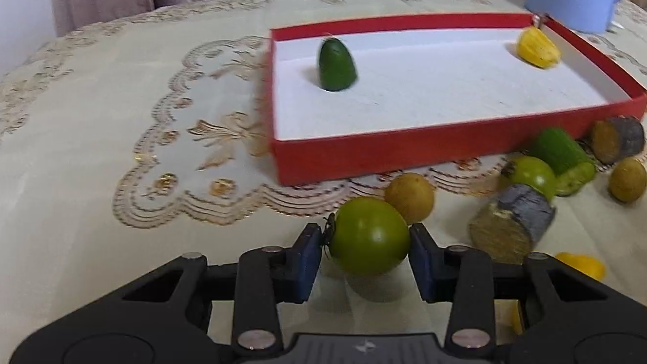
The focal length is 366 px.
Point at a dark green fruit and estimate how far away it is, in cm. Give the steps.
Pixel: (336, 64)
Edges: (329, 36), (340, 91)
Size in the image = √((340 - 329)² + (91 - 36)²) = 56 px
Actual size ≈ 4.6 cm
Distance from the camera = focal length × actual size / size in the image = 366 × 4.6 / 56 = 30.1 cm
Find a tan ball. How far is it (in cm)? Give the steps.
Pixel: (409, 196)
Edges: (395, 178), (429, 214)
Size in the image = √((429 - 395)² + (214 - 178)²) = 50 px
Actual size ≈ 2.8 cm
Distance from the camera = focal length × actual size / size in the image = 366 × 2.8 / 50 = 20.5 cm
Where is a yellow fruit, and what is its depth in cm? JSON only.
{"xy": [538, 49], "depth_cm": 34.2}
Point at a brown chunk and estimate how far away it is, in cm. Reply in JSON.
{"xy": [617, 137], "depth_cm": 21.9}
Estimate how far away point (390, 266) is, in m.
0.14
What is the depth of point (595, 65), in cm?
31.8
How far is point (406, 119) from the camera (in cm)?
27.1
